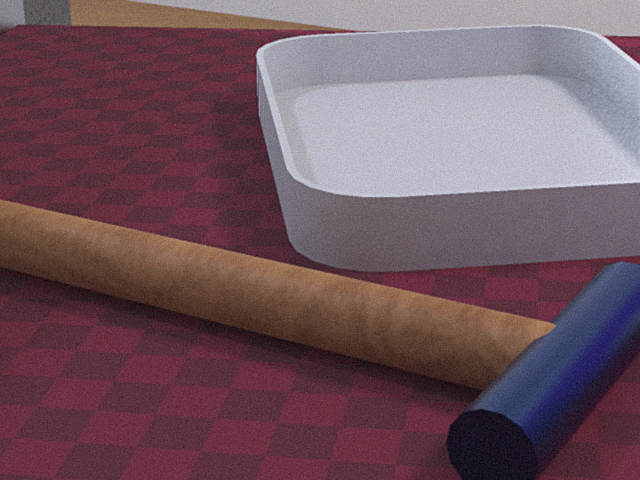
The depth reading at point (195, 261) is 46 cm.
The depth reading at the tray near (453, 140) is 64 cm.
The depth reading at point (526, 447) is 36 cm.
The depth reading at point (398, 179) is 59 cm.
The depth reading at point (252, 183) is 60 cm.
